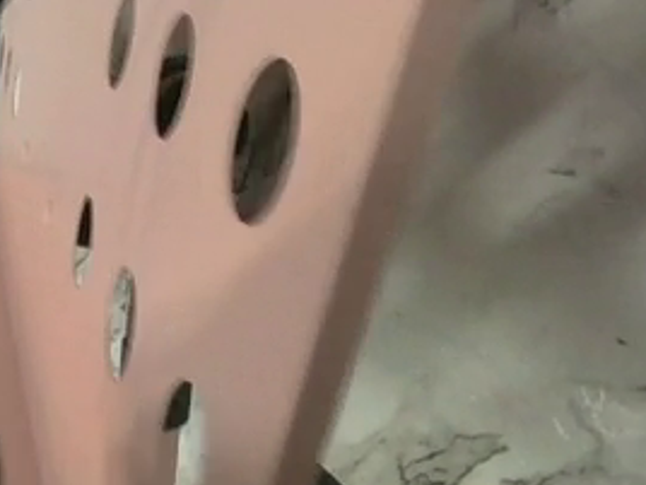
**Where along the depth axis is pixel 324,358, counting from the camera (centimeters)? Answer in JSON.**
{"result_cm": 10.2}

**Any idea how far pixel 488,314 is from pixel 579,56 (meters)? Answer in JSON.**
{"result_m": 0.061}

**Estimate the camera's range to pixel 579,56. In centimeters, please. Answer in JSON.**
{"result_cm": 21.2}

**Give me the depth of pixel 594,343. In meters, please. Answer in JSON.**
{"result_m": 0.210}

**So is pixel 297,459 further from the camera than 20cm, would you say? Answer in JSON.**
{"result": false}

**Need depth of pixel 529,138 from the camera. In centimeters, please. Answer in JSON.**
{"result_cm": 22.3}

